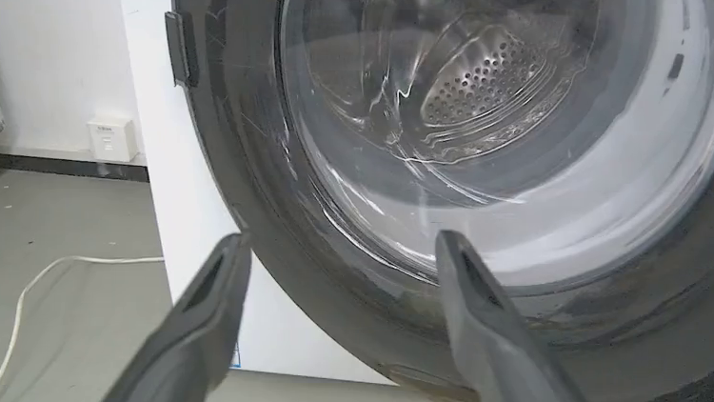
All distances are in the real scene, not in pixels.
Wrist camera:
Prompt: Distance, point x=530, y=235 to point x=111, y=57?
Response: Straight line: 92.9 centimeters.

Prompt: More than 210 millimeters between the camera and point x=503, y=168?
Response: Yep.

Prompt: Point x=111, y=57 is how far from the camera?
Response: About 99.2 centimeters from the camera.

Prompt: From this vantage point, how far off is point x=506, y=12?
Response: Somewhere near 42.8 centimeters.

